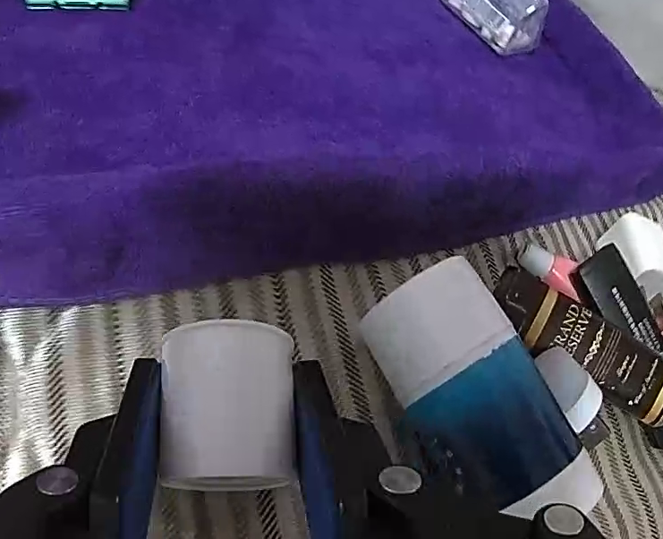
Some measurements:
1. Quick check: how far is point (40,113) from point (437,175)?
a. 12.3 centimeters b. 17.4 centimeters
a
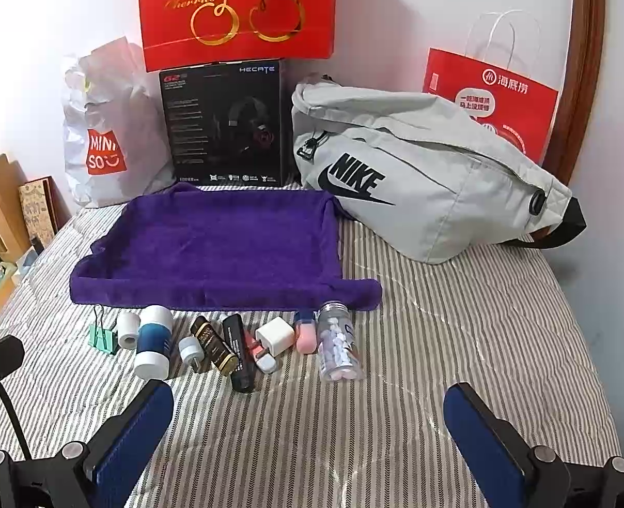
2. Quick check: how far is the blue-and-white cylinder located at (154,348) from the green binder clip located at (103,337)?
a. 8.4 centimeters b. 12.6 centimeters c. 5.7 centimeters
a
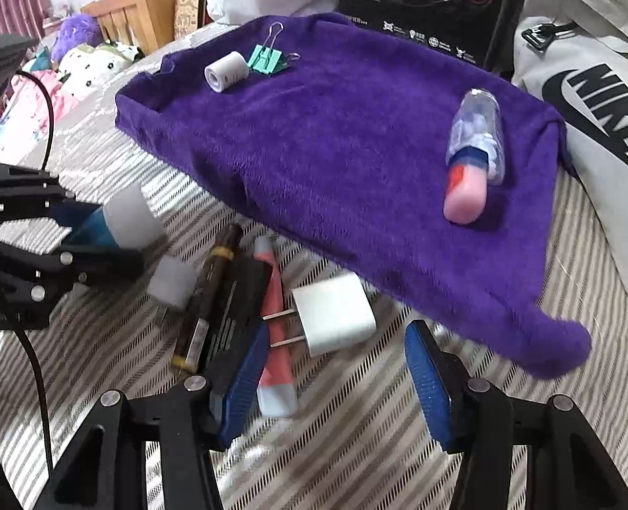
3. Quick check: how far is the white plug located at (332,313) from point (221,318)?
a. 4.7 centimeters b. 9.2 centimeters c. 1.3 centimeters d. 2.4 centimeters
a
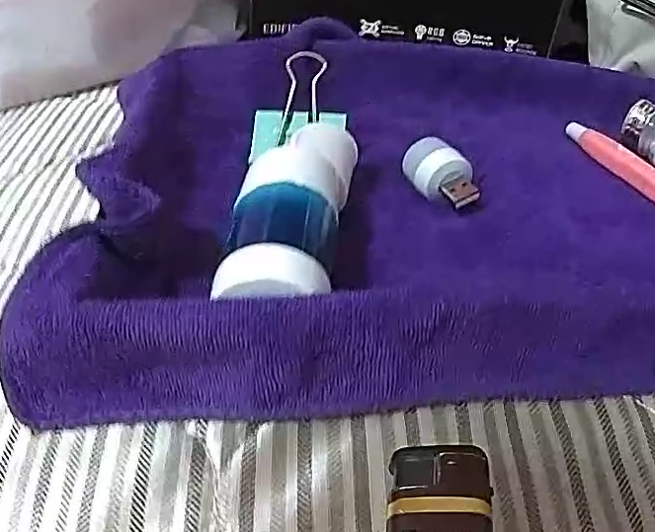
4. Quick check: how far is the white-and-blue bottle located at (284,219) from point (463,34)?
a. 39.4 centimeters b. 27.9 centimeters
b
